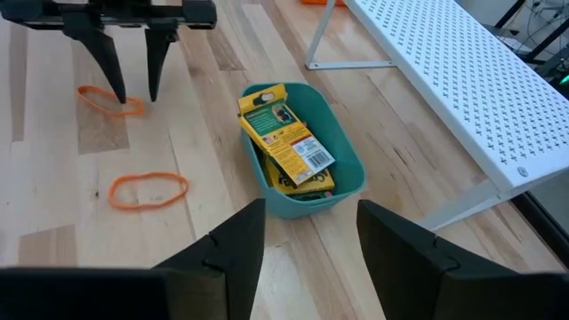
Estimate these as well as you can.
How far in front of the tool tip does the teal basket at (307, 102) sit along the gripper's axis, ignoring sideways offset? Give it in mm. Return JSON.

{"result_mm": 271}

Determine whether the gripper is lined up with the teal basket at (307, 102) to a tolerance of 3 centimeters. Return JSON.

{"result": true}

